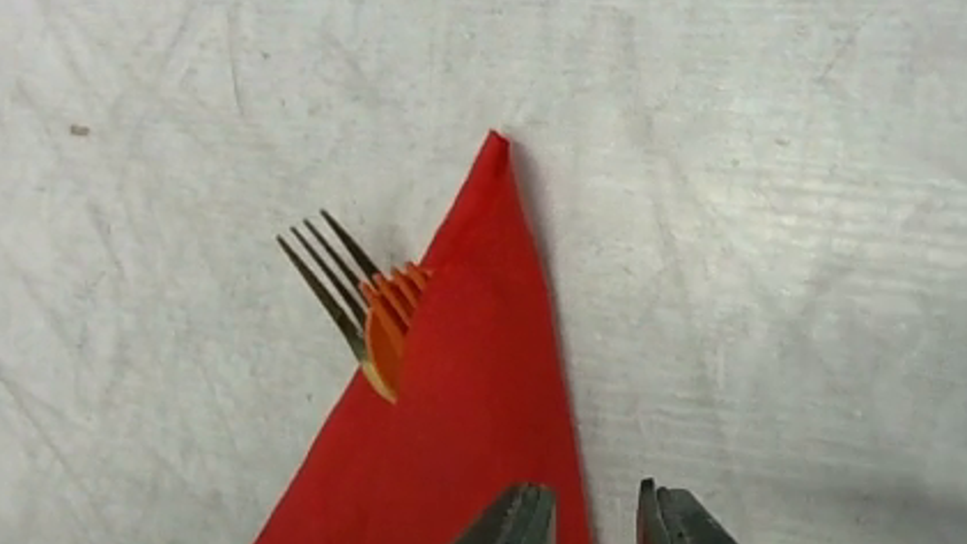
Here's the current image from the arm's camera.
How far is it, along the gripper's heading, from the fingertips to the slim orange fork near <377, 317>, in centimeters? No need to be exact.
10 cm
How far across, left or right, is the slim orange fork near <377, 317> from the jaws, in centimeters? No need to be exact.
6 cm left
